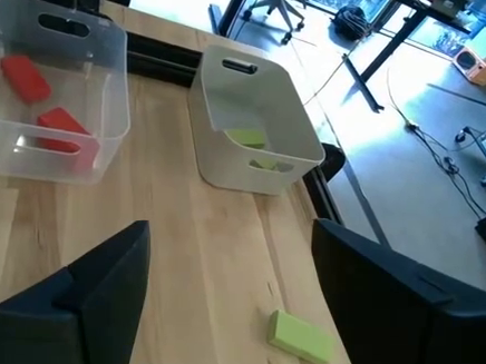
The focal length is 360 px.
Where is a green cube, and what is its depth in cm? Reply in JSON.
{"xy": [297, 336], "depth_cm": 34.3}
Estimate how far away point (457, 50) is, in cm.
401.4
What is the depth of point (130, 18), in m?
0.61
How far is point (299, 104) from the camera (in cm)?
49.7
